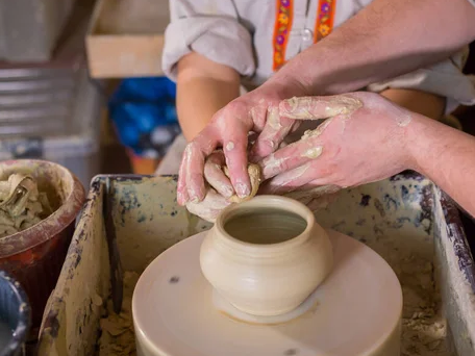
Q: What's the range from the camera to the point at x=379, y=281 (millimetres)? A rough figure will do.
A: 1151 mm
Q: Can you see whether the point at x=441, y=47 or the point at x=310, y=107 is farther from the camera?
A: the point at x=441, y=47
Q: Estimate how far from the lens the unfinished ceramic vessel at pixel x=266, y=255 is. Use millimetres. A rough figure will do.
A: 1070 mm
Q: the point at x=286, y=6 further than 2100 mm from cam
Write 1 for yes and 0 for no.
A: 0
Q: Please give distance of the unfinished ceramic vessel at pixel x=266, y=255 from the point at x=310, y=107. Use millimetres. A rough figure will do.
A: 188 mm
Q: Give the 3D distance separating the point at x=441, y=47 and the point at x=286, y=6. Use millimetres. A rough figure will do.
A: 208 mm
